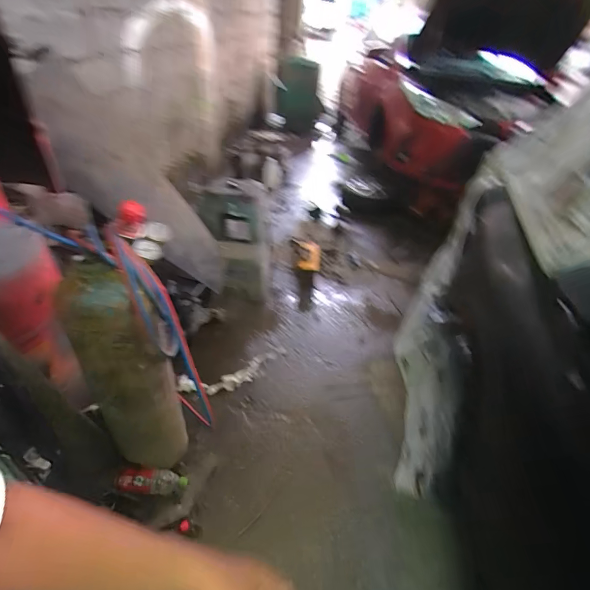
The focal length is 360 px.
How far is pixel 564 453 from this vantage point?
109.2 cm

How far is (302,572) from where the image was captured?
121.7 centimetres

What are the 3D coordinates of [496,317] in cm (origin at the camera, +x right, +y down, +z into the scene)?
(65.2, 7.2, 117.4)

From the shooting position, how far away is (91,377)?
43.61 inches

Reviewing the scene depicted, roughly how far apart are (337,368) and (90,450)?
3.710 feet

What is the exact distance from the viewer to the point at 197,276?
1823 mm

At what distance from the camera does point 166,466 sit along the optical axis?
1.380m

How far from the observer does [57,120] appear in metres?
1.282

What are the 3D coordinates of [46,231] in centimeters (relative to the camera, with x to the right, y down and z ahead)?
(-59.6, -15.2, 86.9)

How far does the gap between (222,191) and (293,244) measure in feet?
2.568

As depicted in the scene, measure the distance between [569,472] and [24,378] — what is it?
5.714ft

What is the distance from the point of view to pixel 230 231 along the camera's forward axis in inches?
96.91

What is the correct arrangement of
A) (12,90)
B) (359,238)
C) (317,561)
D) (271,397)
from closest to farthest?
1. (12,90)
2. (317,561)
3. (271,397)
4. (359,238)

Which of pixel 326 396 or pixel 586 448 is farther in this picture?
pixel 326 396

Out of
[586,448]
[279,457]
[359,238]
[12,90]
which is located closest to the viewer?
[12,90]

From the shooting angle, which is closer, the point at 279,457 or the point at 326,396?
the point at 279,457

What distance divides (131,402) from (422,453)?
1039 millimetres

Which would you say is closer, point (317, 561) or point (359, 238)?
point (317, 561)

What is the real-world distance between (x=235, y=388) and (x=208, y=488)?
46.4cm

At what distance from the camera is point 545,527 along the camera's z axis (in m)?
1.089

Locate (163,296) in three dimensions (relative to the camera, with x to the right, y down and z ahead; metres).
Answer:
(-0.382, 0.003, 1.056)

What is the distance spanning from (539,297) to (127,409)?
50.93 inches

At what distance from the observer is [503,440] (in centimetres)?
118.3
